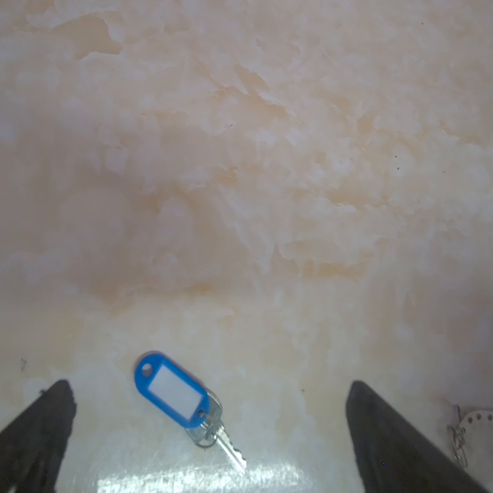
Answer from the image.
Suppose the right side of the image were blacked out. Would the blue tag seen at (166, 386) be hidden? no
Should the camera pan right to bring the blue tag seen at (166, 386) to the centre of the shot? no
